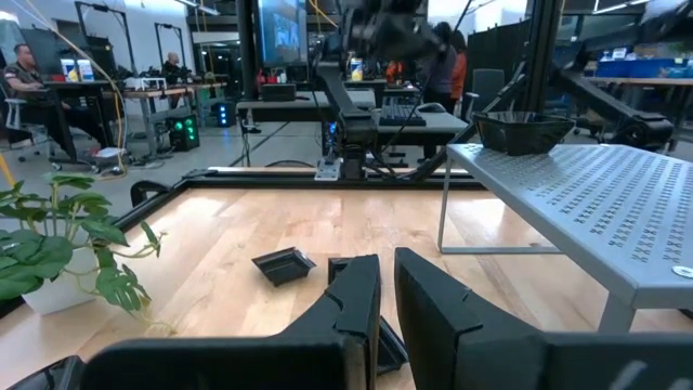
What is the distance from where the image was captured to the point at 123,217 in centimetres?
59.5

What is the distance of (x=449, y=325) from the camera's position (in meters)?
0.061

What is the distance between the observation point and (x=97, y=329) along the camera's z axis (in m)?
0.353

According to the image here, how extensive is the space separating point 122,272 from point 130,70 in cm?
499.9

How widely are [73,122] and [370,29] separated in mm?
4928

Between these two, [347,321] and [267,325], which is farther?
[267,325]

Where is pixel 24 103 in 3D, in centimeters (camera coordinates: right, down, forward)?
(-357.5, -104.9, 381.3)

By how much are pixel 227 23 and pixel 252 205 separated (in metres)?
5.001

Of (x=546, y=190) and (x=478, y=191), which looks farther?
(x=478, y=191)

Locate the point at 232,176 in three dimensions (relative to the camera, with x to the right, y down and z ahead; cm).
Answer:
(-28.1, -5.5, 83.9)

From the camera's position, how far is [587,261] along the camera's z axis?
7.90 inches

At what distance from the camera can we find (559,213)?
0.246 meters

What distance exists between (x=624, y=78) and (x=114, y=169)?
262.29 inches

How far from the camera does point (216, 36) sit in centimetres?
480.0

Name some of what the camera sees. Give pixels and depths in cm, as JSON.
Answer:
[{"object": "plate", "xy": [284, 263], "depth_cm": 45.5}]

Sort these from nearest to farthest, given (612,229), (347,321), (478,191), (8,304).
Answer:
1. (347,321)
2. (612,229)
3. (8,304)
4. (478,191)

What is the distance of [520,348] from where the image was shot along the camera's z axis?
4.0 centimetres

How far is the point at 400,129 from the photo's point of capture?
3.867ft
